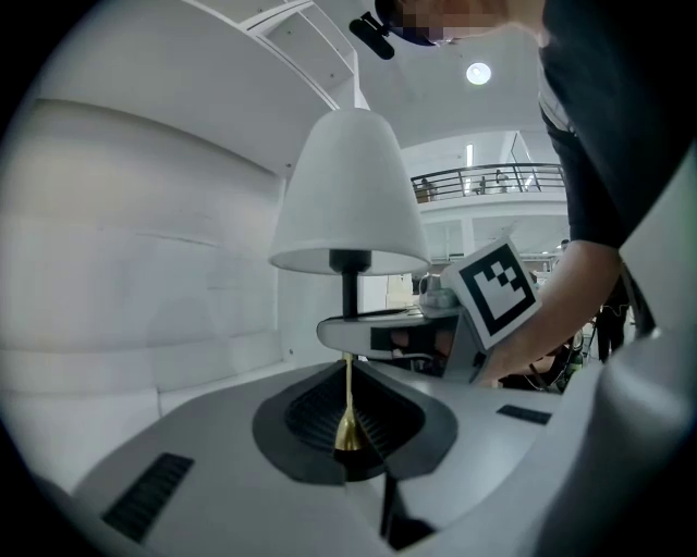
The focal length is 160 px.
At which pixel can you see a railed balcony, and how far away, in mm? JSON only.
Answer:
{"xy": [490, 181], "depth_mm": 2700}

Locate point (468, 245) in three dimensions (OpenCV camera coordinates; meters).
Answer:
(2.231, -0.648, 2.667)

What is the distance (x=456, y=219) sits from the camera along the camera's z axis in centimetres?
279.3

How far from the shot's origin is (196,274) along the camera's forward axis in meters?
0.254

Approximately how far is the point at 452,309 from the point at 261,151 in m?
0.466

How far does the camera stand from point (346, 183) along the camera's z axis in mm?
102

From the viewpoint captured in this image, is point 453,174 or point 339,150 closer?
point 339,150

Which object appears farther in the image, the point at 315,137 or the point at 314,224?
the point at 315,137

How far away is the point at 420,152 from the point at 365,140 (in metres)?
5.406

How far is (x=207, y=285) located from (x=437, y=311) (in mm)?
389

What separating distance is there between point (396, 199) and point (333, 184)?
46 millimetres

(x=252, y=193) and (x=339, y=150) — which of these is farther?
(x=252, y=193)

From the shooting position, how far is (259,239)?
0.370 m

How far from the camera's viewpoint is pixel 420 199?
3.285 meters

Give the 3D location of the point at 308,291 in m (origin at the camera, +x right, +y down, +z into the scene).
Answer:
(-0.085, 0.023, 0.334)

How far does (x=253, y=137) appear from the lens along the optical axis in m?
0.253

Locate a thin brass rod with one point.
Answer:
(349,432)

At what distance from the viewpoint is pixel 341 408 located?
0.091 metres

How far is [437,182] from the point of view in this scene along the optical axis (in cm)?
309.7
